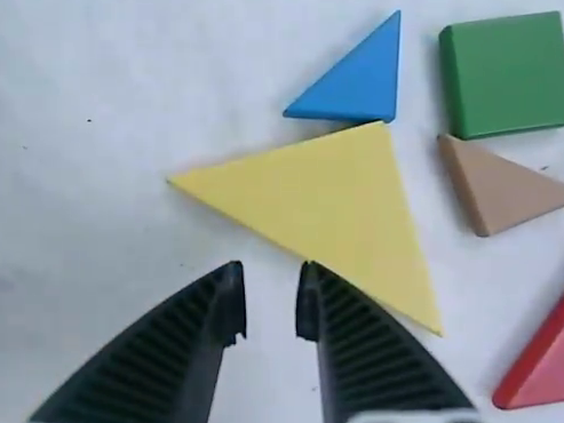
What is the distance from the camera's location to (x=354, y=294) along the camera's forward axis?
4.57 inches

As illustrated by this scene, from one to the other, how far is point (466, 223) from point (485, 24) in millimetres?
60

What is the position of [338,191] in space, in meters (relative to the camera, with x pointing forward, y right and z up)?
(0.154, 0.017, 0.006)

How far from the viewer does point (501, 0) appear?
0.163 meters

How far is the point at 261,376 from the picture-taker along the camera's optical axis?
0.532ft

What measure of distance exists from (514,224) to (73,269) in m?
0.135

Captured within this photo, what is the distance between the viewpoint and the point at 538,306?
16.4cm

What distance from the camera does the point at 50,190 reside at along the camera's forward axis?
160 mm

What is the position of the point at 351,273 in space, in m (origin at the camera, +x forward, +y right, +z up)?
(0.155, 0.021, -0.019)

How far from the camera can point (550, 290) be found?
0.537 ft

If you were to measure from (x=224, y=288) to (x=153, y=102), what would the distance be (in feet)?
0.238

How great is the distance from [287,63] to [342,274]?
0.222 feet

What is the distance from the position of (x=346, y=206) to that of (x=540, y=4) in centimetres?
8.9

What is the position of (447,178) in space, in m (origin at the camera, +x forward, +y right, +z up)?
(0.163, 0.052, 0.010)

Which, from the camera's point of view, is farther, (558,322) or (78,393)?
(558,322)

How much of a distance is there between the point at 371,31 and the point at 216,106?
0.177 feet

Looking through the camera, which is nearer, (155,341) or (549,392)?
(155,341)

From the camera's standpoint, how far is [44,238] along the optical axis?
0.526 ft

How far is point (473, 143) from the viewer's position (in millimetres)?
156

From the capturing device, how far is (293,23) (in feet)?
0.529

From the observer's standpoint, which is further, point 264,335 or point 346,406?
point 264,335
